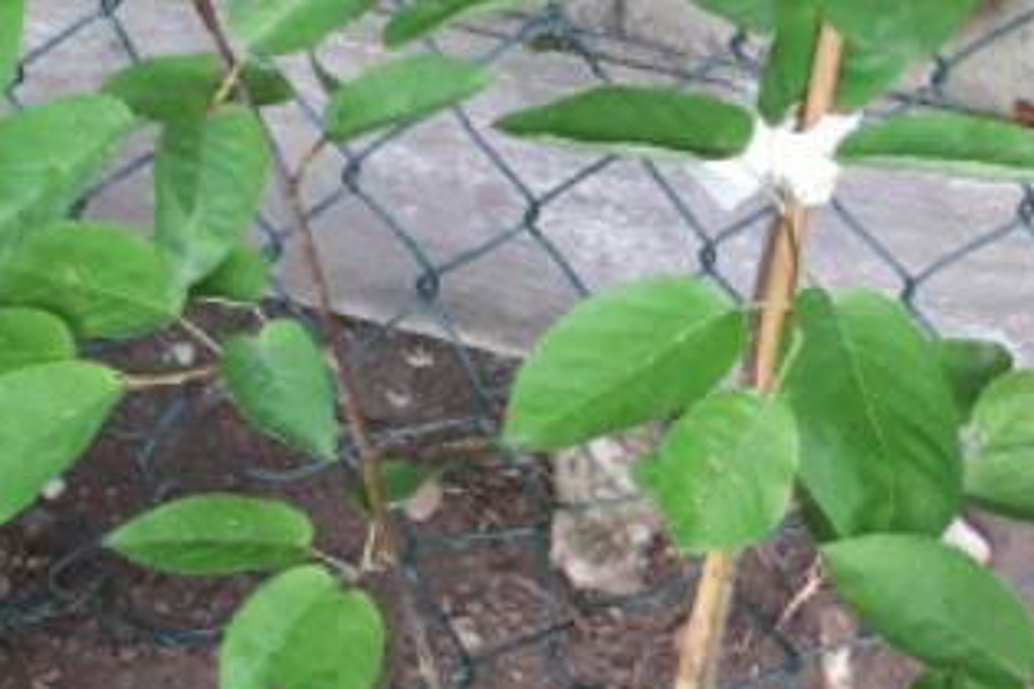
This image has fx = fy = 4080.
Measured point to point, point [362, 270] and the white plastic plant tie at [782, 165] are 3 feet apart.
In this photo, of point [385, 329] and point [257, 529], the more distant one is point [385, 329].
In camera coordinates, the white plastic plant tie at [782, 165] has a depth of 4 feet.
